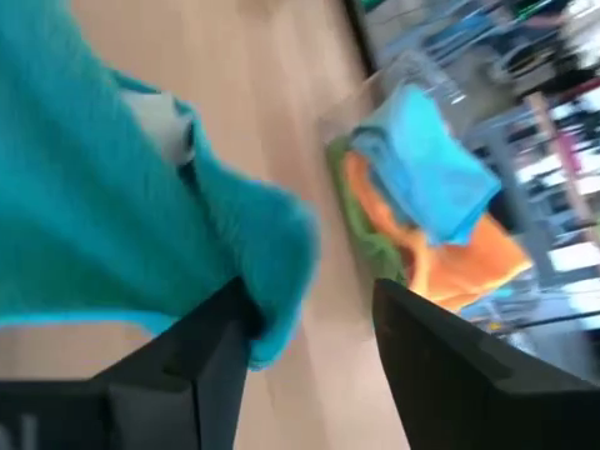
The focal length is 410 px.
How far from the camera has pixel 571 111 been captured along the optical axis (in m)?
3.086

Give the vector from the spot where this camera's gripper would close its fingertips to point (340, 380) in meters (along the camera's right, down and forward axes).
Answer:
(0.026, 0.104, 0.210)

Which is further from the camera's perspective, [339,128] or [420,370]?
[339,128]

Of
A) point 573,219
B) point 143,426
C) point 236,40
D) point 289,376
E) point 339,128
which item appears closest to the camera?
point 143,426

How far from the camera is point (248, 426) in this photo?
24.2 cm

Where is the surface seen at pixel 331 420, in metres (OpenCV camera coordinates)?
(0.023, 0.143, 0.297)

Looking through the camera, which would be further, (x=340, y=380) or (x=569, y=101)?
(x=569, y=101)

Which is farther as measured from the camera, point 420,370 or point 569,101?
point 569,101

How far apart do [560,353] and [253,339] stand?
3638 millimetres

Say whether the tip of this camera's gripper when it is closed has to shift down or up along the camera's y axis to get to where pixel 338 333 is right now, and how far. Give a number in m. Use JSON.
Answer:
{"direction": "down", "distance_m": 0.071}

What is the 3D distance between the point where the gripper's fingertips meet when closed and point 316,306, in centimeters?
22.3

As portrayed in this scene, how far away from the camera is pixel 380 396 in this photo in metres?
0.350

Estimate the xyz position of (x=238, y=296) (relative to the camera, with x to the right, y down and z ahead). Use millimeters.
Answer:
(-13, 15, 85)

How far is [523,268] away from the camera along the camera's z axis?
419mm

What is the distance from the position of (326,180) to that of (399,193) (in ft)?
0.235

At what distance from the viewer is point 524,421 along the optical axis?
0.050 m

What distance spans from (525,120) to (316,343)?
132.70 inches

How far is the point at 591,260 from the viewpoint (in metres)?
2.738

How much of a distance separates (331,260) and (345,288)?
0.028 metres

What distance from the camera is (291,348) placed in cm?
29.2

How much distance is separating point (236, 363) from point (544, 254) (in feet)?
10.851

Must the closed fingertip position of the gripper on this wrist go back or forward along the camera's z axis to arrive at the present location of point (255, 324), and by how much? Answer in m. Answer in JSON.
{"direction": "back", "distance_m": 0.021}

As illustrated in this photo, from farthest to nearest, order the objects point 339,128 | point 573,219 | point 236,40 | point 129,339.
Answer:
point 573,219 > point 339,128 > point 236,40 > point 129,339

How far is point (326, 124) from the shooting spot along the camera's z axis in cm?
44.1

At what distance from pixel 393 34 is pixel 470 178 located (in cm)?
354.6

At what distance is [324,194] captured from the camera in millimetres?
393

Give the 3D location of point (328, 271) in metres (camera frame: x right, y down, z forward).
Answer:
(0.024, 0.041, 0.355)
